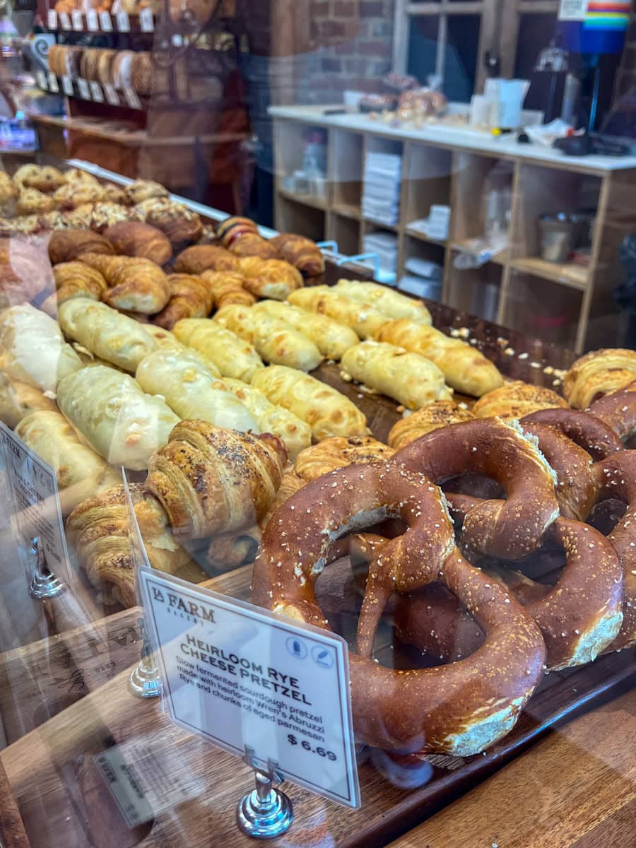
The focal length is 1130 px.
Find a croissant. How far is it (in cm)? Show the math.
Position in the image: (215, 478)
Opposite edges: (145, 490), (283, 465)
Span in the image = √((283 − 145)² + (490 − 465)²) = 140 px
Actual span ≈ 9.2 cm
Depth = focal length × actual span / span in the image = 1130 × 9.2 / 140 = 74.3 cm
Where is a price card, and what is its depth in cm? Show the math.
Position in the image: (254, 683)
Opposite edges: (137, 575), (357, 787)
Span in the image = √((357 − 137)² + (787 − 575)²) = 306 px
Actual span ≈ 15.1 cm
Depth = focal length × actual span / span in the image = 1130 × 15.1 / 306 = 55.8 cm
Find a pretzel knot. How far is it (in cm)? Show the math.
Position in the image: (403, 568)
Opposite edges: (309, 484), (499, 736)
Span in the image = √((499 − 309)² + (736 − 484)²) = 316 px
Actual span ≈ 17.0 cm
Depth = focal length × actual span / span in the image = 1130 × 17.0 / 316 = 60.8 cm
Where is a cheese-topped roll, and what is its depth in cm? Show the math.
Position in the image: (115, 415)
Opposite edges: (63, 379), (161, 446)
Span in the image = √((161 − 63)² + (446 − 379)²) = 119 px
Actual span ≈ 8.8 cm
Depth = focal length × actual span / span in the image = 1130 × 8.8 / 119 = 83.6 cm
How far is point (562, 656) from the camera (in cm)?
60.7
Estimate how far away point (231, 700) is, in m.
0.570
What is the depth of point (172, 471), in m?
0.734
